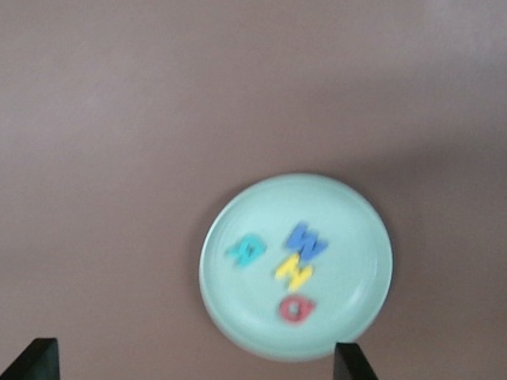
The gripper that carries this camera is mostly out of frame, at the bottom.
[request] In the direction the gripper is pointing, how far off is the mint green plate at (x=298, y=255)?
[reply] 13.2 inches forward.
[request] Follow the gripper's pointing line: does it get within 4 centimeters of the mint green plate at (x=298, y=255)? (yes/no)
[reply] no
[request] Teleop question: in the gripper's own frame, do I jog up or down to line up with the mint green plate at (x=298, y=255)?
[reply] Down.
